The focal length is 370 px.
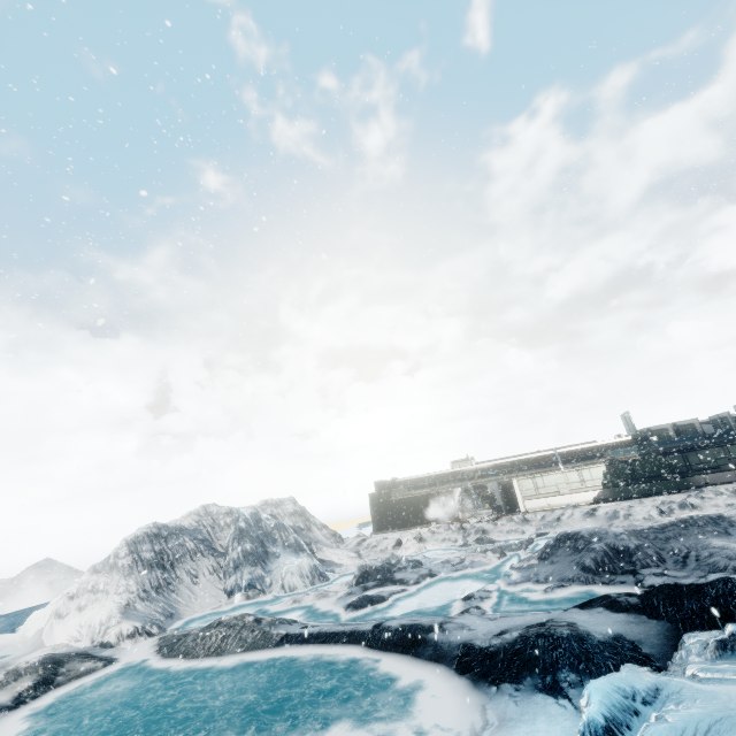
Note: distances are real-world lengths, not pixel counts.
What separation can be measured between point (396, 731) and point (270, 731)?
3.14 metres

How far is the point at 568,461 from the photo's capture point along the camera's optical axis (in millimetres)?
36625

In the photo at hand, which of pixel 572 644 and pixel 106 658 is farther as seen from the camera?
pixel 106 658

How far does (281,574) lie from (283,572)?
0.26 meters

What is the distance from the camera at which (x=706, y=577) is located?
9.78 metres

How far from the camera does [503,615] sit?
11.9m

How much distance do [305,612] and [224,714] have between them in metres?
8.05

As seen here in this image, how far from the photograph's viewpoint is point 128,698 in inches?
466

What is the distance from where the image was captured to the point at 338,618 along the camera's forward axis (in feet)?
51.8

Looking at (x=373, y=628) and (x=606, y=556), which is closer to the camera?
(x=373, y=628)

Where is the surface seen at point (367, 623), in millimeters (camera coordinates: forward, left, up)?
(13438, 21, -9343)

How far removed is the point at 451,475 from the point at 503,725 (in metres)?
30.3

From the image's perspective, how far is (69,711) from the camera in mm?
11562

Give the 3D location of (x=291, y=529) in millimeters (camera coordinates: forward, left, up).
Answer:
(29297, 6088, -12863)

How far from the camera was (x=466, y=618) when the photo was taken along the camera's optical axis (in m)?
12.1

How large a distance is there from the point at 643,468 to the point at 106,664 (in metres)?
34.8

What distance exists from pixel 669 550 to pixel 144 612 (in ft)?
80.0

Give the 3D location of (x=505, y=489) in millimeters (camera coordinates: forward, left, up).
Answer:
(32312, -12067, -10653)

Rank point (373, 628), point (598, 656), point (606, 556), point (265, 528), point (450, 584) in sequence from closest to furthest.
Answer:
point (598, 656), point (373, 628), point (606, 556), point (450, 584), point (265, 528)

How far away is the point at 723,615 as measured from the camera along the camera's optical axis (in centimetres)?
848

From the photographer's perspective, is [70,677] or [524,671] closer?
[524,671]

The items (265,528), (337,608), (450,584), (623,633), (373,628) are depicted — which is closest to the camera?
(623,633)

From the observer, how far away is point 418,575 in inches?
762
